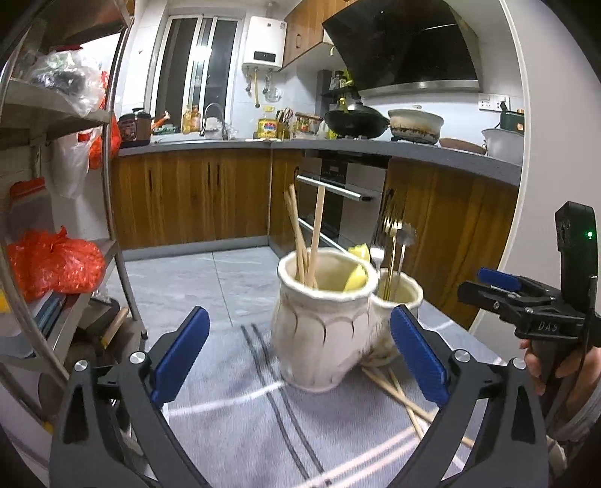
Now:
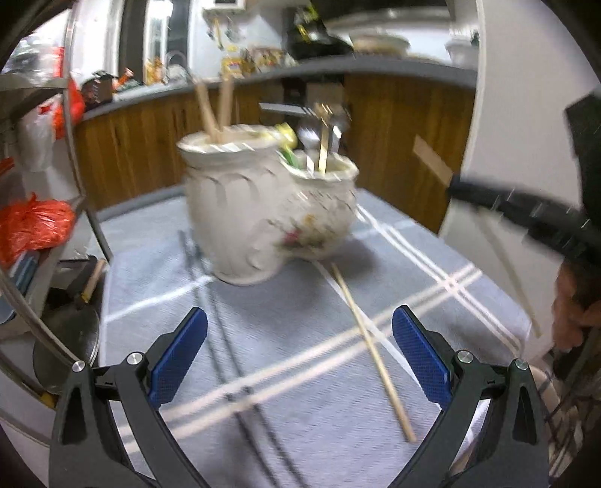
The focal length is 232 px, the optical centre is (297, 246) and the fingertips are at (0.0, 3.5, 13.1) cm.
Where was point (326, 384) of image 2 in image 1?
[389, 471]
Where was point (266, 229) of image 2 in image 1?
[353, 356]
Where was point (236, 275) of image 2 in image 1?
[311, 386]
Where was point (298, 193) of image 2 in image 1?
[379, 322]
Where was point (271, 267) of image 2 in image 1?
[340, 378]
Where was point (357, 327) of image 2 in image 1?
[412, 426]
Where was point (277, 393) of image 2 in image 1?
[351, 483]
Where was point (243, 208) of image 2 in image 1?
[342, 345]
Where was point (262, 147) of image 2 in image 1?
[368, 296]
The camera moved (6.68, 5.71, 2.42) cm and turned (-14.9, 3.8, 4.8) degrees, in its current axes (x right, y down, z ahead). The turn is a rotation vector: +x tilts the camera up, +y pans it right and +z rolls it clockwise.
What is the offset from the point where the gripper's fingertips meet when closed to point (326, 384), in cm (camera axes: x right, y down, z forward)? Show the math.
In image 1: (389, 471)
Lens distortion: too large to triangulate
Estimated depth ≈ 14.5 cm
Right of the camera ≈ 2.1 cm
Down from the camera ≈ 10.0 cm
From the fingertips = (right, down, depth) − fingertips = (2.1, 10.0, 14.5) − (0.0, 3.5, 13.1) = (2.1, 6.5, 1.4) cm
Between the fingers? no
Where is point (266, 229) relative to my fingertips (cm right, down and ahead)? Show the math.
In image 1: (353, 356)
Lens distortion: too large to triangulate
Estimated depth ≈ 18.2 cm
Right of the camera = (x − centre x) × depth / focal length = (266 − 297) × 18.2 / 232 = -2.4 cm
Down from the camera = (y − centre y) × depth / focal length = (229 − 246) × 18.2 / 232 = -1.3 cm
From the fingertips = (right, down, depth) − fingertips = (-2.4, -1.3, 18.2) − (0.0, 3.5, 13.1) = (-2.4, -4.8, 5.1) cm
Between the fingers? no
